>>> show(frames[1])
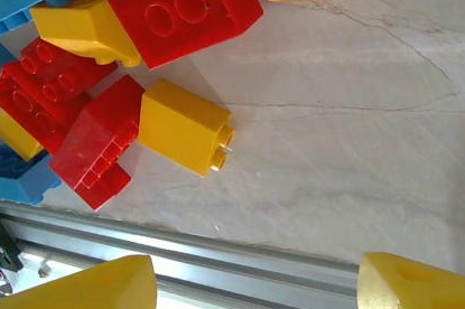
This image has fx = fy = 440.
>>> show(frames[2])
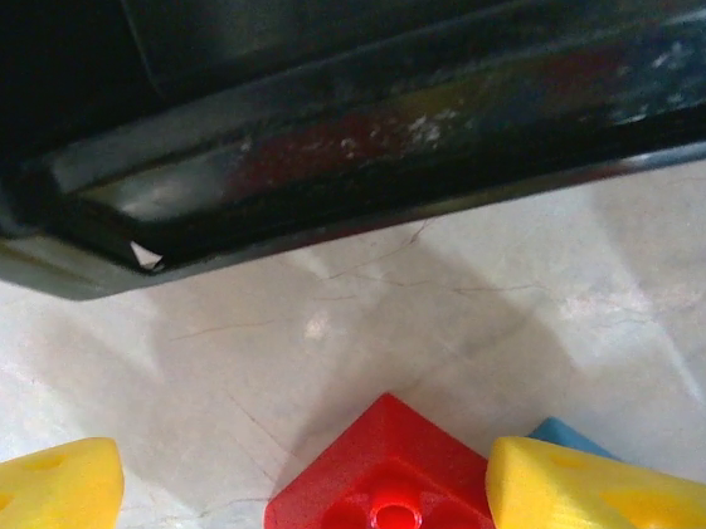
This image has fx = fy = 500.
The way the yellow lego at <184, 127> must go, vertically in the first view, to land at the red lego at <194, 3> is up.
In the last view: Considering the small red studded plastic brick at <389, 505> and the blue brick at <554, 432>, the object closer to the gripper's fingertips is the small red studded plastic brick.
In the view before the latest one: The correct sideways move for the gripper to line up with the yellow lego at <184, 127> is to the left.
